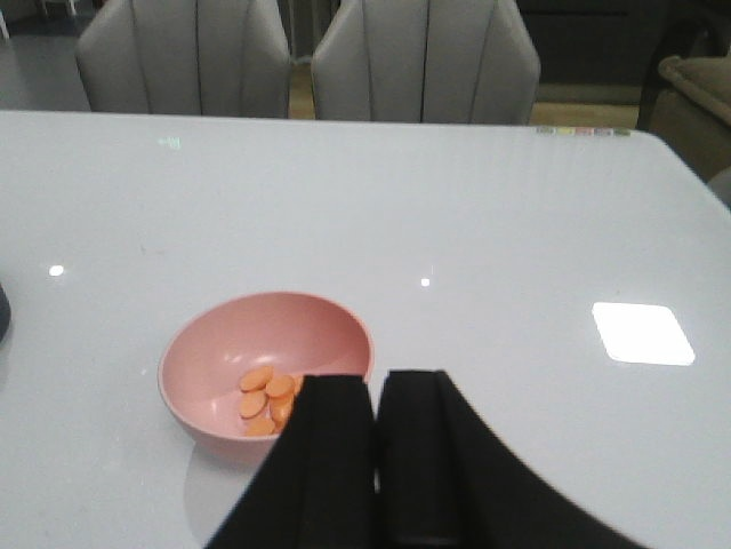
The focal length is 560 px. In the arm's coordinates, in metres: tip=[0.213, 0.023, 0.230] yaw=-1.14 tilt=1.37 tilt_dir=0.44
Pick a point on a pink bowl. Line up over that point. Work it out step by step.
Pink bowl: pixel (305, 334)
Where the gripper would land: (376, 415)
Gap right in the image ≈ -0.057 m
Gap up in the image ≈ 0.251 m
Image right, in the arm's axes = (cos(yaw), sin(yaw)) = (cos(-1.14), sin(-1.14)) = (0.418, -0.909)
Image up, in the arm's axes = (-sin(yaw), cos(yaw)) = (0.909, 0.418)
Move = gap right × image right + gap up × image up = -0.057 × (0.418, -0.909) + 0.251 × (0.909, 0.418) = (0.204, 0.157) m
Target = tip + move = (0.213, 0.023) + (0.204, 0.157) = (0.417, 0.180) m
Distance to move = √(0.204² + 0.157²) = 0.257 m
Lined up before moving (within 0.02 m)? 0.257 ≥ 0.02, so no
